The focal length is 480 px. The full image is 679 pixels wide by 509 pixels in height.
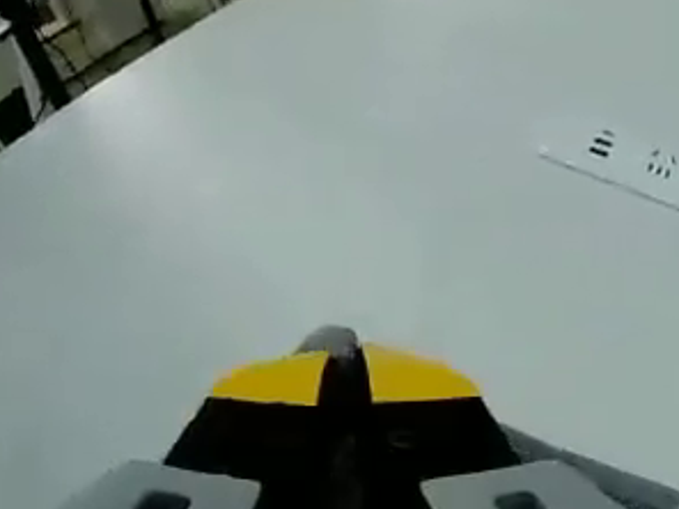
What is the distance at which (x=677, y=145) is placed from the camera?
0.255 meters

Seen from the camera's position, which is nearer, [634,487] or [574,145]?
[634,487]

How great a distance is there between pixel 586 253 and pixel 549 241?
0.070 ft

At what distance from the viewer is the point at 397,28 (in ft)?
1.372

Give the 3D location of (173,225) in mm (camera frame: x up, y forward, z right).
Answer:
(16, 310, -110)

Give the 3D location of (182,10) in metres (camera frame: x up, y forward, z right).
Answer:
(1.433, 2.528, -0.961)

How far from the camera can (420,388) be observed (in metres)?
0.096

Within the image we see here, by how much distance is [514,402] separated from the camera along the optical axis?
0.195 m

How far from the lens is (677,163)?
247 mm

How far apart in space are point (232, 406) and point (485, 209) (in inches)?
8.35

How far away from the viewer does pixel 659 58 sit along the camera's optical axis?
0.310m

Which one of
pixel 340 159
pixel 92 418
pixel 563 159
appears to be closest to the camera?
pixel 92 418

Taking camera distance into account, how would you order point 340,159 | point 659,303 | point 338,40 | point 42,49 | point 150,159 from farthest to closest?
point 42,49, point 338,40, point 150,159, point 340,159, point 659,303

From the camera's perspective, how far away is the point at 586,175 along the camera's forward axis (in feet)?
0.858

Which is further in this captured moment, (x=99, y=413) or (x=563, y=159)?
(x=563, y=159)

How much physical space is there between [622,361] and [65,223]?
1.223 feet

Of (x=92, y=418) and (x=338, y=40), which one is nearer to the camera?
(x=92, y=418)

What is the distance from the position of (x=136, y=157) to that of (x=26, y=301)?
0.153 metres

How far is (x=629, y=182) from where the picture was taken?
0.249 metres

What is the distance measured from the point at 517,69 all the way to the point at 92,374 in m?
0.364

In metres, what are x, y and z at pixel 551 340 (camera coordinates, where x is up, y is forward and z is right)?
(-0.044, 0.209, 0.097)

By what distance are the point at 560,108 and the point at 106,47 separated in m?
2.851

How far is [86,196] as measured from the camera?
13.83 inches
